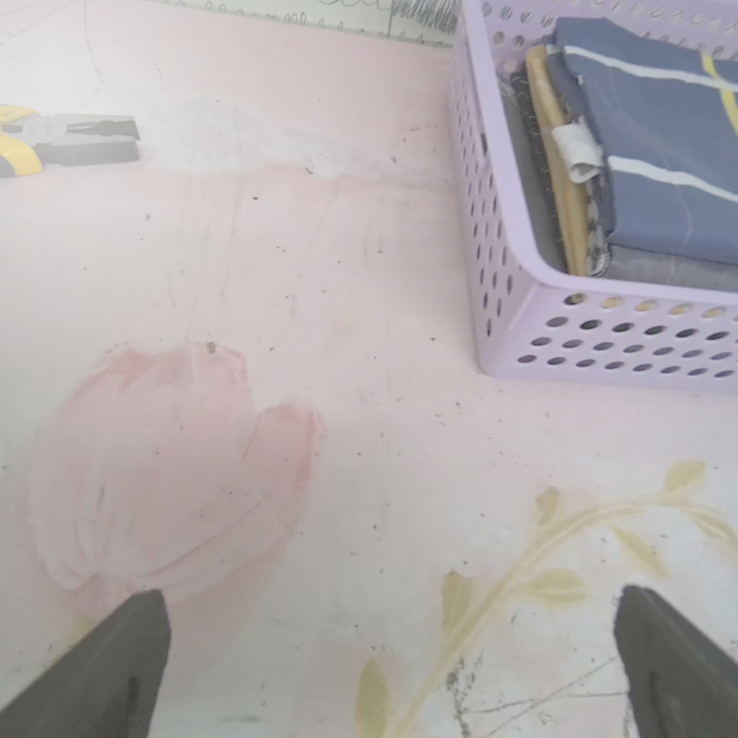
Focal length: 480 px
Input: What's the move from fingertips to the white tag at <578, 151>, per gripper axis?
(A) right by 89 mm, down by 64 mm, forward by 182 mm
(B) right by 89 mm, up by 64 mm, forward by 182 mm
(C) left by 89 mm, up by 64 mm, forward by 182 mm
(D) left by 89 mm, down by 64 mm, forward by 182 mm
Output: (B)
